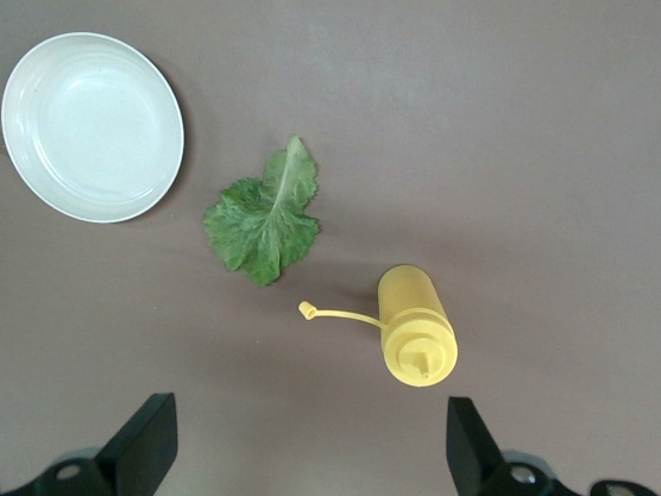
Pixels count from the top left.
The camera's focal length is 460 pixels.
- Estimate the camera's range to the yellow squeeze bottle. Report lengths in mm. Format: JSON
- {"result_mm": 368}
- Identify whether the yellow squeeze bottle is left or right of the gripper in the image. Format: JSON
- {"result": "right"}
